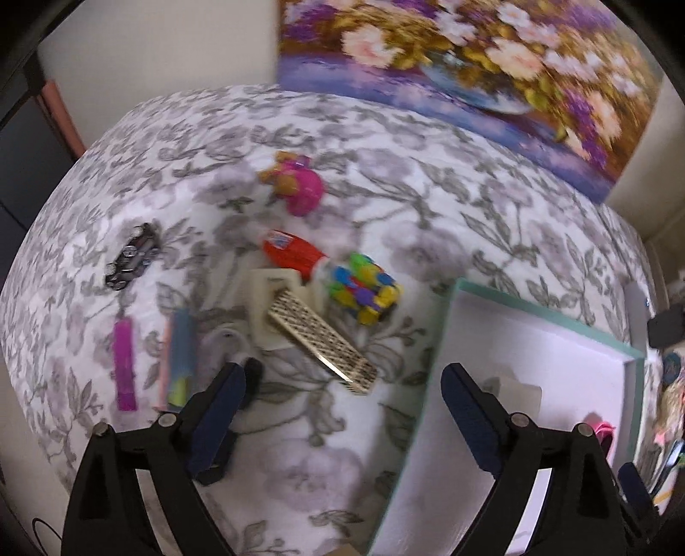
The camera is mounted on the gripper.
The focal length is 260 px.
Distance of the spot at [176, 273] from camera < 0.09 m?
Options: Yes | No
No
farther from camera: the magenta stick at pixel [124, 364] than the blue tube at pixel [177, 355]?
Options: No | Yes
Yes
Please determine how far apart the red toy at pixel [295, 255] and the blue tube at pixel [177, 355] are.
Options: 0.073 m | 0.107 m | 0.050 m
0.107 m
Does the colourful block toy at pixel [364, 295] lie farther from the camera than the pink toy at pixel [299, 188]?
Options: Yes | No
No
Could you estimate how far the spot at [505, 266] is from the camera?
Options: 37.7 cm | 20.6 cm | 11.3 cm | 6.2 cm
20.6 cm
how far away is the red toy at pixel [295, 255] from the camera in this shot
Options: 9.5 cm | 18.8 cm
18.8 cm
